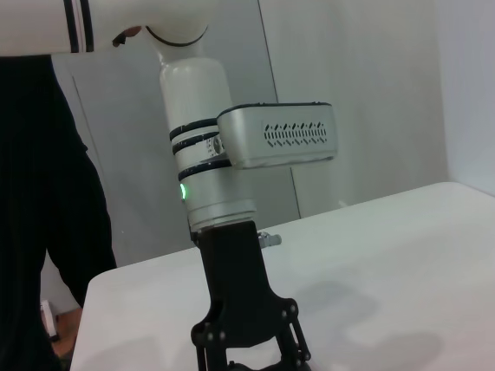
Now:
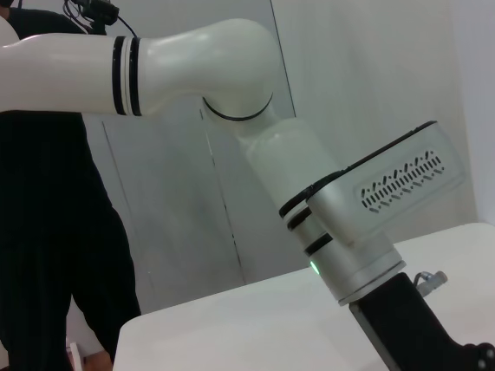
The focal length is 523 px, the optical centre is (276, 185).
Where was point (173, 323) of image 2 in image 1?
[143, 277]
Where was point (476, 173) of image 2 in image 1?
[449, 133]
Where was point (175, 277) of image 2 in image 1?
[149, 237]
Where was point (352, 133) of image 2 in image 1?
[329, 94]
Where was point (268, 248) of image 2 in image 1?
hidden
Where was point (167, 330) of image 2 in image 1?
[136, 284]
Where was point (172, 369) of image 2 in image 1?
[140, 321]
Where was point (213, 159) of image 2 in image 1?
hidden
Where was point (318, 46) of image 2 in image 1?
[296, 2]
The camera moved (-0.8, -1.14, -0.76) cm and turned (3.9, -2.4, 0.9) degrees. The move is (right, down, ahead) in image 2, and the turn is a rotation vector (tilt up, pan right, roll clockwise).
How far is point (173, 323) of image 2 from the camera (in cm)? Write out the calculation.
Same point in image 1: (143, 277)
Lens distortion: small
With the camera's turn undone = (143, 277) rotated by (-3.9, 2.4, -0.9) degrees = (166, 315)
Parallax in y = 315 − 323 = -8 px, too small to triangulate
Estimated depth ≈ 70.1 cm
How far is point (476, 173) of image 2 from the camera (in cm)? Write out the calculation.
Same point in image 1: (449, 133)
Lens distortion: small
With the camera's turn undone = (449, 133) rotated by (-3.9, 2.4, -0.9) degrees = (472, 165)
Parallax in y = 165 − 173 = -8 px, too small to triangulate
Estimated depth ≈ 82.8 cm
